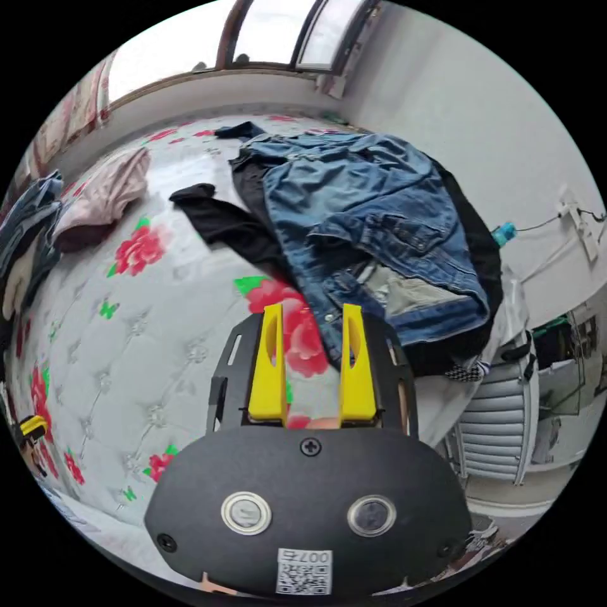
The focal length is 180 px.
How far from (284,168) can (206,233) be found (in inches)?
10.63

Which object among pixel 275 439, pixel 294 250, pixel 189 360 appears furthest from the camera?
pixel 294 250

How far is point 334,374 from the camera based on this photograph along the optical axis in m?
0.310

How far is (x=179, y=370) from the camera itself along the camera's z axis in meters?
0.255

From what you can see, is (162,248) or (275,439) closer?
(275,439)

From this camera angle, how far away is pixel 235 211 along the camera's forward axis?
0.400m

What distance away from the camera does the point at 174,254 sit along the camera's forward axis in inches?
13.05

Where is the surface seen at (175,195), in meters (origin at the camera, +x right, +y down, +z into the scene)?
(-0.380, -0.333, 0.376)

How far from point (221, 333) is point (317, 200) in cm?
35.4

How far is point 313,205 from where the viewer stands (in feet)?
1.219

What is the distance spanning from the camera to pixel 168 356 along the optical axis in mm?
258

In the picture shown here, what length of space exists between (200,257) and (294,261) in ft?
0.684

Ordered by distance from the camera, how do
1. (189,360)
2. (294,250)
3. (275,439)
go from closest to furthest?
(275,439) → (189,360) → (294,250)

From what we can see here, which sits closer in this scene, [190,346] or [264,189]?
[190,346]

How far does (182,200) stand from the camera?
387 mm

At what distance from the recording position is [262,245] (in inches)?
15.10

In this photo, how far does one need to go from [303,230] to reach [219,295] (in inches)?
8.67

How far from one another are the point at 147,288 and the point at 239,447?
411 mm

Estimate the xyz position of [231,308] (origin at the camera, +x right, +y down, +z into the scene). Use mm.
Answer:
(-137, -1, 317)

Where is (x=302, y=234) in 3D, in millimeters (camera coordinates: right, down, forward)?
(-5, -161, 365)

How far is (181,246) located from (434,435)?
0.755m

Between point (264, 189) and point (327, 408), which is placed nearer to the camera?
point (327, 408)

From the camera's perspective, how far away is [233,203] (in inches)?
16.70
